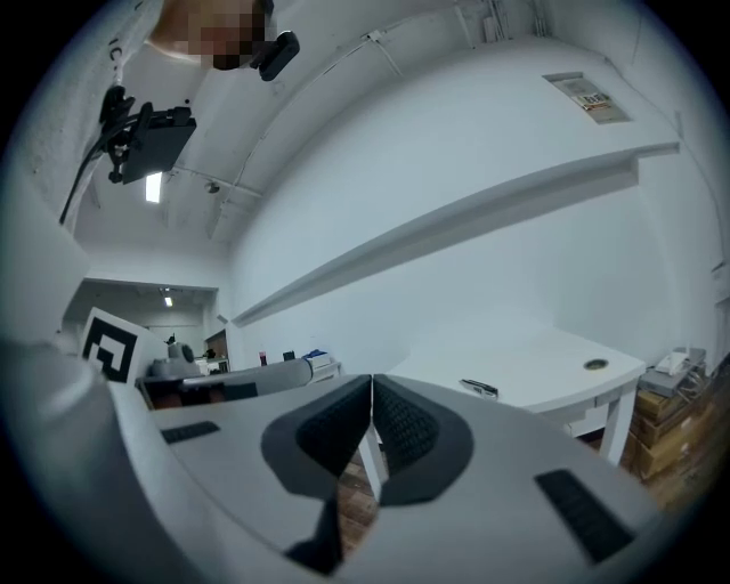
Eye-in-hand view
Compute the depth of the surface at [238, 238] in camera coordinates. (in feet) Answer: 8.6 feet.
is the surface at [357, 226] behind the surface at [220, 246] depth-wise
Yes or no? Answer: No.
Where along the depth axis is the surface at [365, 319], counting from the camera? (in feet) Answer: 3.8 feet.
